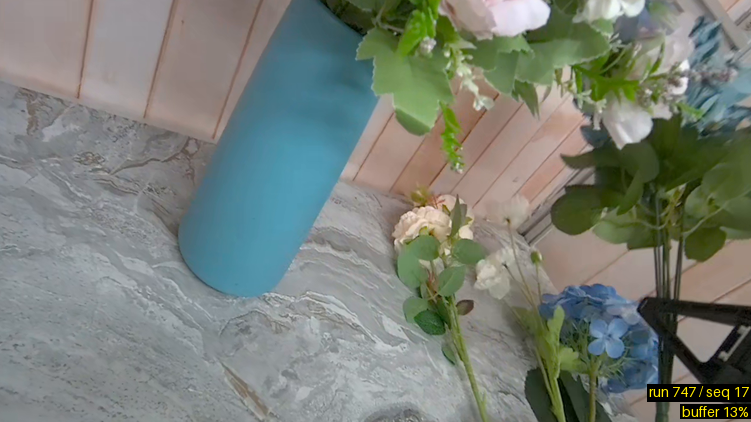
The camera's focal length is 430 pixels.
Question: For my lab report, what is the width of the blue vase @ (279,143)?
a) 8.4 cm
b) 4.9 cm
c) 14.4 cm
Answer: a

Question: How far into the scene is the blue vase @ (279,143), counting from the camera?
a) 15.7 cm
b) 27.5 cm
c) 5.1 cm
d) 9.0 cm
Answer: b

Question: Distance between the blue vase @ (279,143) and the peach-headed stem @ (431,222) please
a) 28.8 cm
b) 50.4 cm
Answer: a

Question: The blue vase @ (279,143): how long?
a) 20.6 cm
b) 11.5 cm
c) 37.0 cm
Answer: a

